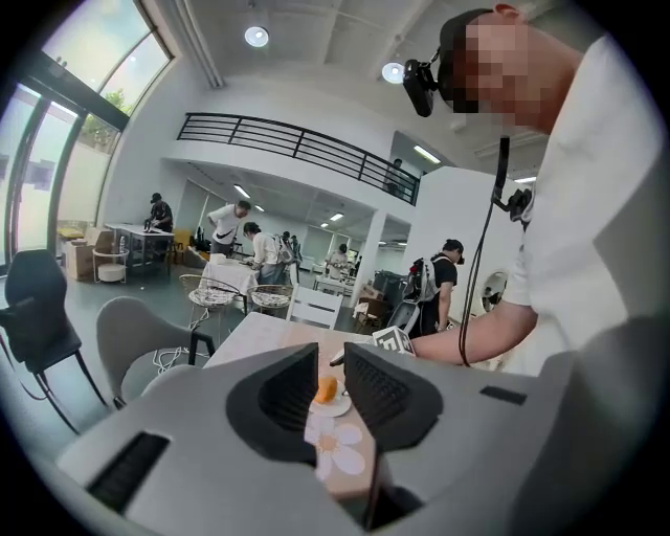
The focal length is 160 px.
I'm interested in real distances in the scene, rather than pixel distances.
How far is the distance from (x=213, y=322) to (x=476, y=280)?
3.56 metres

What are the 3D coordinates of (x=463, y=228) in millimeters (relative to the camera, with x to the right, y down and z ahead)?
(2208, -653, 2237)

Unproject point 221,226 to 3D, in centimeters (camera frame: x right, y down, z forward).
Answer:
(-172.7, -61.3, 207.5)

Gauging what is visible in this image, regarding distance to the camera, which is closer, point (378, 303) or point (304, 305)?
point (304, 305)

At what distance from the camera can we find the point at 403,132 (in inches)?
128.25

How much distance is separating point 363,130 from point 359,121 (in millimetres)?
261

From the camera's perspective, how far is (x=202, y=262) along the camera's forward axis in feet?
12.10

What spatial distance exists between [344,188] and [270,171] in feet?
5.13

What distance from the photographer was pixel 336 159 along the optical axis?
307.1 centimetres

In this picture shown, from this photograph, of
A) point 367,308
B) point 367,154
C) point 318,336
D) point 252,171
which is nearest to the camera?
point 318,336

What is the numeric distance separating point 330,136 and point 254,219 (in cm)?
452.4

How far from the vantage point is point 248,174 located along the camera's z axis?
3145 mm

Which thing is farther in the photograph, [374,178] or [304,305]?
[374,178]

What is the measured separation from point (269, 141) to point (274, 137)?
0.14 meters

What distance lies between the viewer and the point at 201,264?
3.68 metres

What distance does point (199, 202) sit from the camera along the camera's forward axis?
4.10 m

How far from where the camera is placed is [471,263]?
199.0cm

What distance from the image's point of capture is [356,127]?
3047 millimetres

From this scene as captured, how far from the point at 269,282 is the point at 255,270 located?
0.767ft

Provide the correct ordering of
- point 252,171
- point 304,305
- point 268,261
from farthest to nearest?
point 252,171, point 268,261, point 304,305

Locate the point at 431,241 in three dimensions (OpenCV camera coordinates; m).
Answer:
(1.964, -0.514, 2.881)

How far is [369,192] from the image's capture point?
10.644 ft

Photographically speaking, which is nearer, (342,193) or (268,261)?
(268,261)
